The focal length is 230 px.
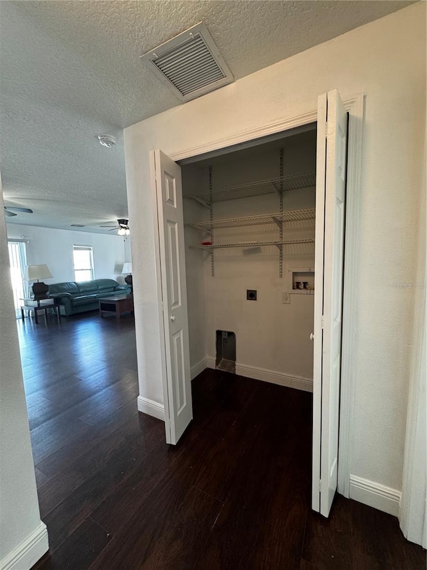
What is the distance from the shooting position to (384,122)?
45.4 inches

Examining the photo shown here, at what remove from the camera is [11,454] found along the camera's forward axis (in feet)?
3.41

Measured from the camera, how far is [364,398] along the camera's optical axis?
130cm

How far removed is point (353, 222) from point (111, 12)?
150cm

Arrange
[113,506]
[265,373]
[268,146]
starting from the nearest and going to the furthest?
[113,506], [268,146], [265,373]

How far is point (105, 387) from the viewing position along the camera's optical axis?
8.82 feet

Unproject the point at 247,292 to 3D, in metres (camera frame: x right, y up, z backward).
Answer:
(0.39, -0.08, -2.63)

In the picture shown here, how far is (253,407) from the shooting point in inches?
86.2

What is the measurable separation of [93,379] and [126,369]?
0.40m

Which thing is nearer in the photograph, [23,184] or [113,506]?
[113,506]

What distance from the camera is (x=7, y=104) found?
1.65 m

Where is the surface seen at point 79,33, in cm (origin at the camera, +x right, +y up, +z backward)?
(-66, 123, -115)

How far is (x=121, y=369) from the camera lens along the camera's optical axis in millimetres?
3166

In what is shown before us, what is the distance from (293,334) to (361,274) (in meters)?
1.28

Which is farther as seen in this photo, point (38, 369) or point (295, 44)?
point (38, 369)

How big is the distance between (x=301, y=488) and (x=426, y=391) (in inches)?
36.9

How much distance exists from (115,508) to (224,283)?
2043 millimetres

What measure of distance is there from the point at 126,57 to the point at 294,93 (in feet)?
3.14

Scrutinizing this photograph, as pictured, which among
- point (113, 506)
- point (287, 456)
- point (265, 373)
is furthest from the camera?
point (265, 373)

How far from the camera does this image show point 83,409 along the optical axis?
7.52 feet

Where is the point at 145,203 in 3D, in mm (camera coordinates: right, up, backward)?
(-564, 671, -1932)

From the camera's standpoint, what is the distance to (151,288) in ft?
6.54
